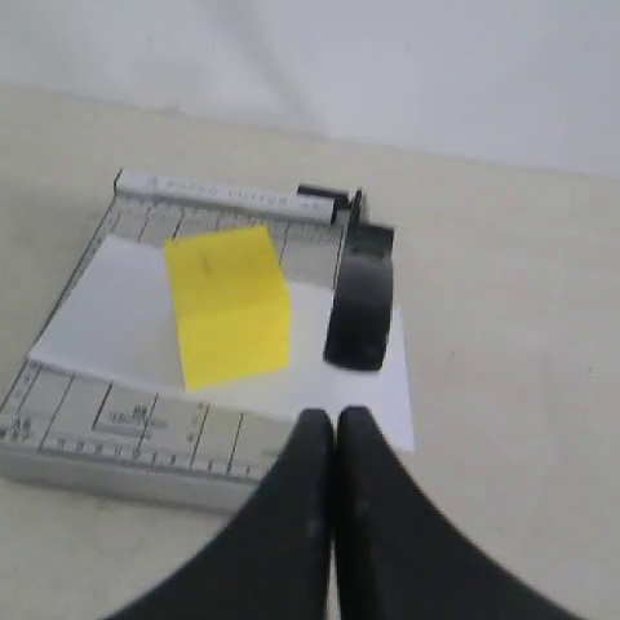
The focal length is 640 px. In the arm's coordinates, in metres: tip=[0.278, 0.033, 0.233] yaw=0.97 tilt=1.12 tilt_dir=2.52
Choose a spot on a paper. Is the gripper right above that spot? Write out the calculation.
Paper: pixel (227, 284)
Going straight down, the gripper lands: below the picture
Offset right in the picture ≈ -0.051 m
Offset up in the picture ≈ 0.182 m
Picture right, in the arm's axes = (cos(yaw), sin(yaw)) = (cos(0.97), sin(0.97)) = (0.565, 0.825)
Picture up, in the arm's axes = (-sin(yaw), cos(yaw)) = (-0.825, 0.565)
Move = offset right × picture right + offset up × picture up = -0.051 × (0.565, 0.825) + 0.182 × (-0.825, 0.565) = (-0.179, 0.061) m
Target = tip + move = (0.278, 0.033) + (-0.179, 0.061) = (0.099, 0.094) m
Distance to move = √((-0.179)² + 0.061²) = 0.189 m
Lined up (within 0.02 m)? 0.189 ≥ 0.02, so no
